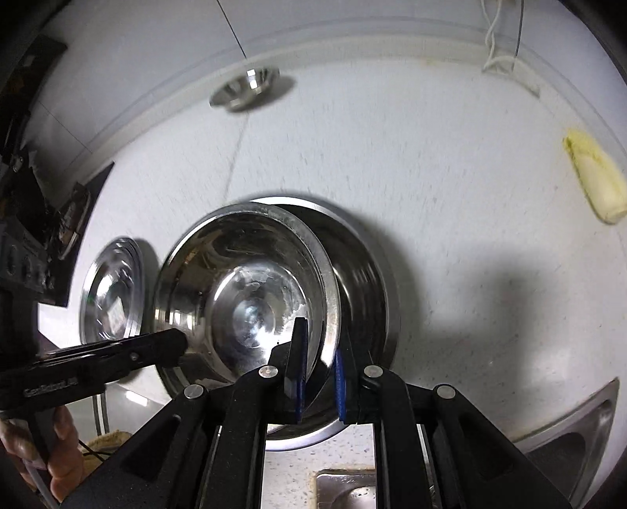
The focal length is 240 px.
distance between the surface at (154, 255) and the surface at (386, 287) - 0.29 m.
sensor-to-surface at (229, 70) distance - 0.35 m.
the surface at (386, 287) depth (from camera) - 0.18 m.
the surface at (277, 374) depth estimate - 0.08 m.
